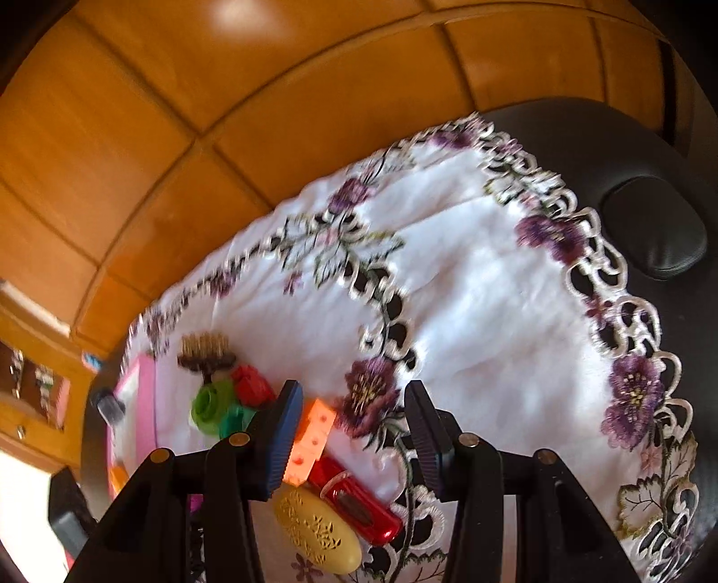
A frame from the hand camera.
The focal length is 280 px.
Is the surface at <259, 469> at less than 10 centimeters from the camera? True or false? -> true
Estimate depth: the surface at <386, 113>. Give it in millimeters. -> 329 millimeters
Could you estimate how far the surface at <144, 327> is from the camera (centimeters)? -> 46.6 centimeters
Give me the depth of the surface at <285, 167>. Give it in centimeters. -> 37.9 centimeters
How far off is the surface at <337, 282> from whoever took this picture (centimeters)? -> 25.4 centimeters
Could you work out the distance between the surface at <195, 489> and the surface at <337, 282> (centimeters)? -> 21.2 centimeters
